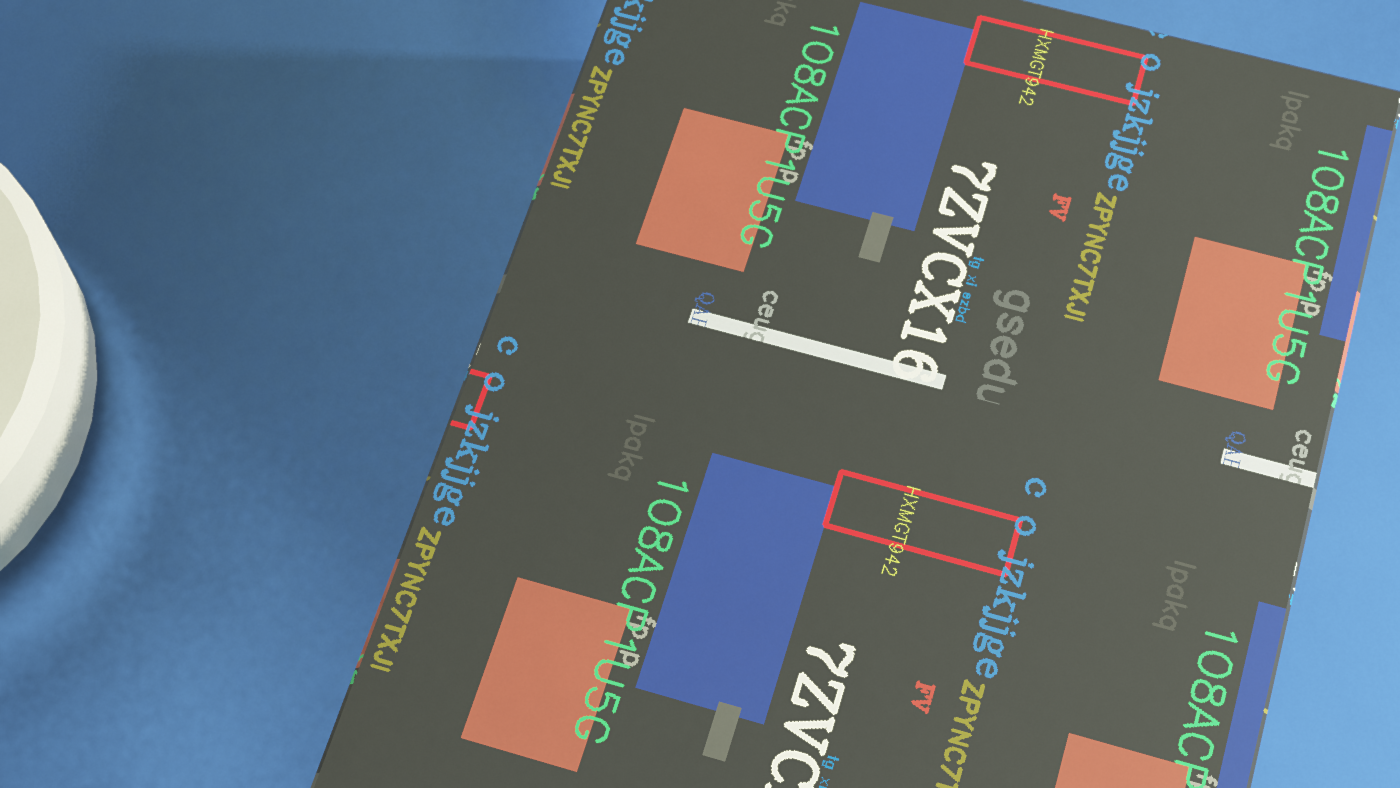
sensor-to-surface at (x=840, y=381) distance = 47.2 cm
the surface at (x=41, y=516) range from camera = 52.3 cm
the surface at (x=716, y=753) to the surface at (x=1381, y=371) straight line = 18.4 cm
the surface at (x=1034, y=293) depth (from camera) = 47.9 cm
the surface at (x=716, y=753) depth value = 44.3 cm
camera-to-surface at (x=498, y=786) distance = 44.1 cm
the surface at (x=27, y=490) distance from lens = 51.2 cm
